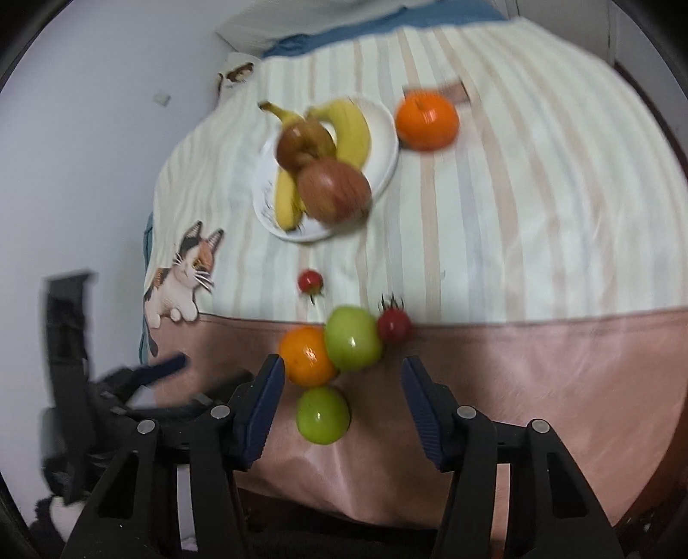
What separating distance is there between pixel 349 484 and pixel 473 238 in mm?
276

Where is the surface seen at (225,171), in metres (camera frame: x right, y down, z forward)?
(-0.194, -0.208, 0.378)

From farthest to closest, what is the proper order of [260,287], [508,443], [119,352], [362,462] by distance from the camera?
1. [119,352]
2. [260,287]
3. [362,462]
4. [508,443]

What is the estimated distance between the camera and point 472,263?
0.623ft

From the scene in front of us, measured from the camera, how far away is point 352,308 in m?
0.239

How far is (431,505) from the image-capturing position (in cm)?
18.5

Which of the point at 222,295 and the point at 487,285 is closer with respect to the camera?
the point at 487,285

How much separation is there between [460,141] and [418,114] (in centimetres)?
4.9

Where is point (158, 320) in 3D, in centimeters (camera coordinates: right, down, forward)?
(-33.4, 4.5, 40.0)

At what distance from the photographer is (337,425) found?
23.9cm

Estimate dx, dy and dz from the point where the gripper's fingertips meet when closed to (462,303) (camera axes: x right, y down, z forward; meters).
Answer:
(0.092, -0.031, 0.061)

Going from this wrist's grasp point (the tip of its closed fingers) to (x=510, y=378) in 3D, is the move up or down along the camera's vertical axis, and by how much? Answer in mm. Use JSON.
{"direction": "down", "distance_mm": 25}

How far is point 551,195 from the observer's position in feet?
0.509

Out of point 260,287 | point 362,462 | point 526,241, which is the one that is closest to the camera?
point 526,241

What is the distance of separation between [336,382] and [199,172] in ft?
1.503

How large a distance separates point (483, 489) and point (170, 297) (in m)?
0.470

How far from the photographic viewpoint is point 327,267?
0.941 ft

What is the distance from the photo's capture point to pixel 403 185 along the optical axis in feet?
0.778

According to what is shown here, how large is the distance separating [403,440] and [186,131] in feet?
5.286

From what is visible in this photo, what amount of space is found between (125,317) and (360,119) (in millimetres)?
1165

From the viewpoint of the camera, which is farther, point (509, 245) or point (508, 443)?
point (509, 245)

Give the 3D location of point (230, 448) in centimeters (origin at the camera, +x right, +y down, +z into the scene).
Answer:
(-3.2, 4.4, 6.3)

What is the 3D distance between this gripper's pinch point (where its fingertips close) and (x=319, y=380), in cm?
14.1

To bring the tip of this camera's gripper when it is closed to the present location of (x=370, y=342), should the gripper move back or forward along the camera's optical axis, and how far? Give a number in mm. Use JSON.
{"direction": "forward", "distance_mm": 94}

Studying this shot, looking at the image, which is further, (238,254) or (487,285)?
(238,254)

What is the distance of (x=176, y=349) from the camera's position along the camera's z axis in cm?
37.4

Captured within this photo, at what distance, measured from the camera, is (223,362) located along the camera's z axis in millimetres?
331
